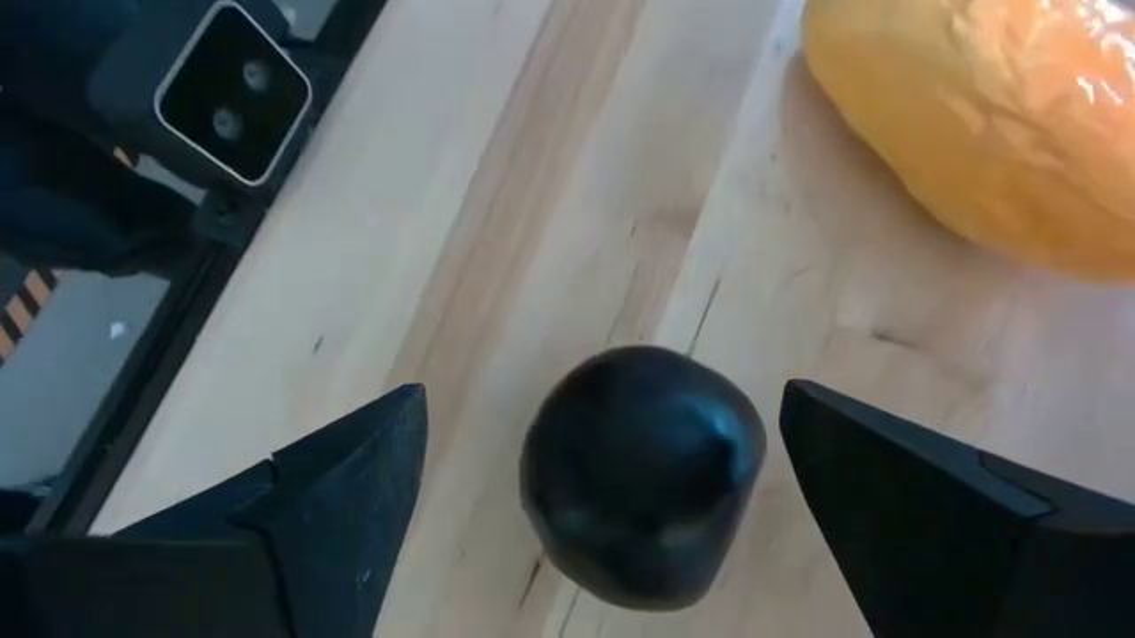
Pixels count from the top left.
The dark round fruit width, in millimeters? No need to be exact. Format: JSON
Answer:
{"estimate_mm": 47}
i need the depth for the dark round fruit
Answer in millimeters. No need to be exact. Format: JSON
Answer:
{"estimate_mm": 112}
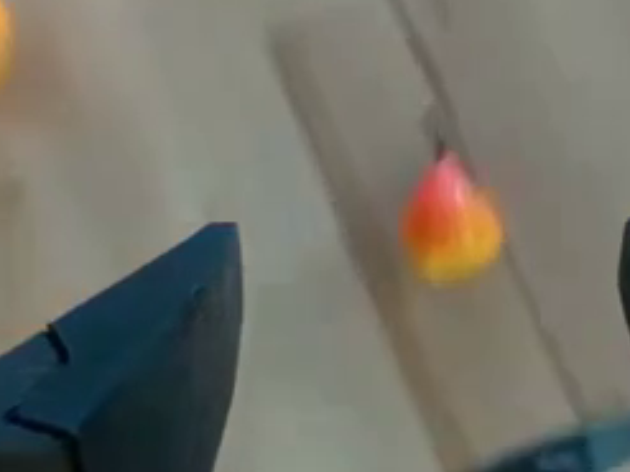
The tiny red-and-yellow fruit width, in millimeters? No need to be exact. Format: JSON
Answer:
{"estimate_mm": 29}
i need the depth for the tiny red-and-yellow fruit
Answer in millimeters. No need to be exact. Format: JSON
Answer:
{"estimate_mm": 234}
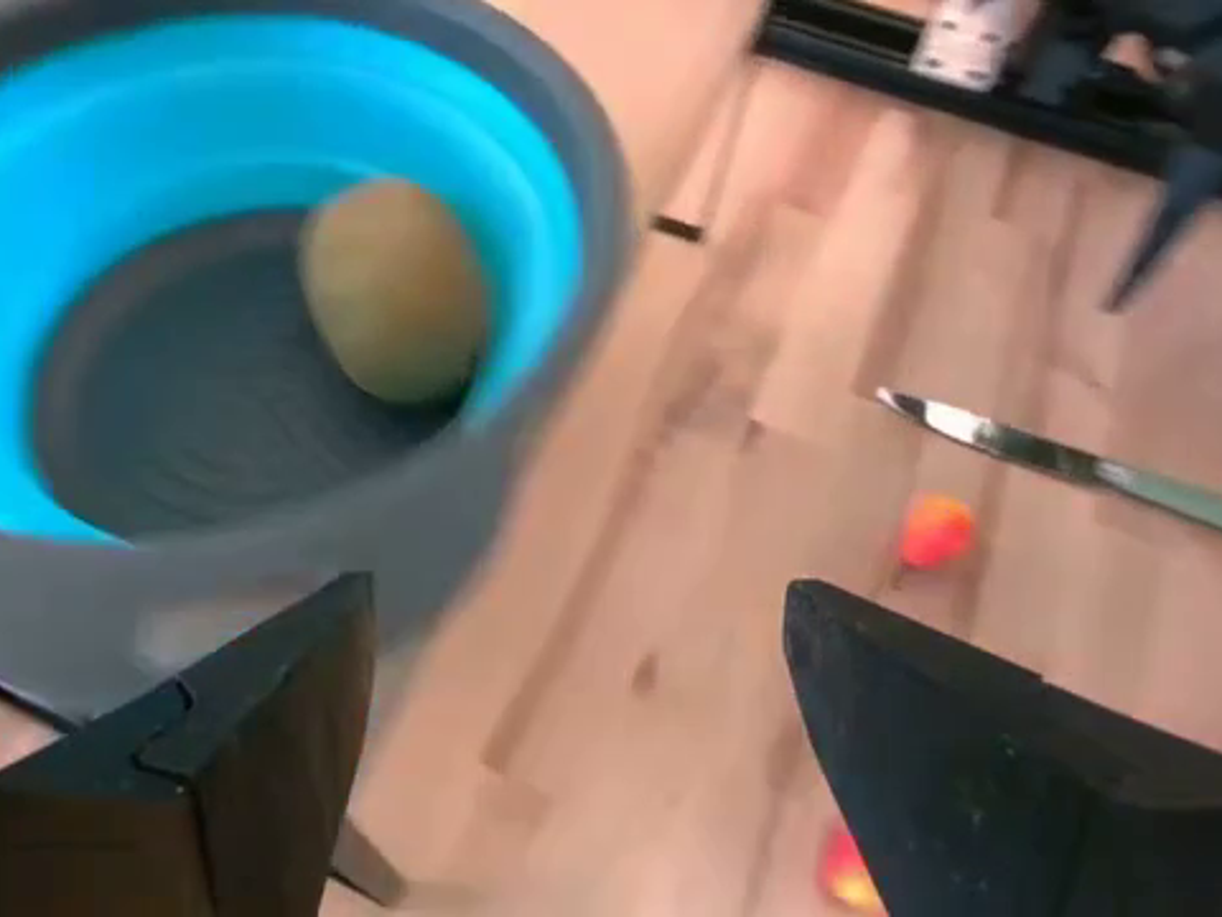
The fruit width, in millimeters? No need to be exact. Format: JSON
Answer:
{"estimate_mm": 49}
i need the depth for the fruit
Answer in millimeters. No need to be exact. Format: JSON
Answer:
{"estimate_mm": 219}
